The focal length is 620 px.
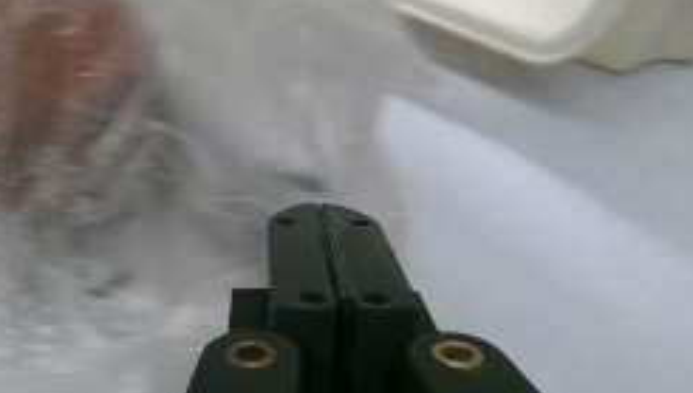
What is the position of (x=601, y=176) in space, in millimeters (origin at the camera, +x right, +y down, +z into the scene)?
(64, -5, 168)

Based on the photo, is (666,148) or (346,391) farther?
(666,148)

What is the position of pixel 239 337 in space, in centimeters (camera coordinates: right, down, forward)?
(-1.3, 1.7, 7.3)

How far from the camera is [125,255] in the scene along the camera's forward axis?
0.141 m

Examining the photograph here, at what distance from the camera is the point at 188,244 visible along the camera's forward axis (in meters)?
0.145

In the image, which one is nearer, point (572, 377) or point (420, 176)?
point (572, 377)

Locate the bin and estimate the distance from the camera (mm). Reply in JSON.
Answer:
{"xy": [657, 24], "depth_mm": 169}

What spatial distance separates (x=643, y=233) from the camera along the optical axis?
0.159 m

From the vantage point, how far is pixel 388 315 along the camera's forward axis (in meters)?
0.078

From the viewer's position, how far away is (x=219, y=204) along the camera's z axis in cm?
15.0

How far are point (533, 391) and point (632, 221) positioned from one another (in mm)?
106

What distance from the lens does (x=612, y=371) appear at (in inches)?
5.45

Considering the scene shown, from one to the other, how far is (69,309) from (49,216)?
0.086 feet

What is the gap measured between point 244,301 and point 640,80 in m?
0.146

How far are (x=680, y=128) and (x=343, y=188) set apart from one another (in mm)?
92

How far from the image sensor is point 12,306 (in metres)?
0.131

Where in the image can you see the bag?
(18, 179)

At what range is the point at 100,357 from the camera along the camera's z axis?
123mm

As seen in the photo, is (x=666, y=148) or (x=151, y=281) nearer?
(x=151, y=281)
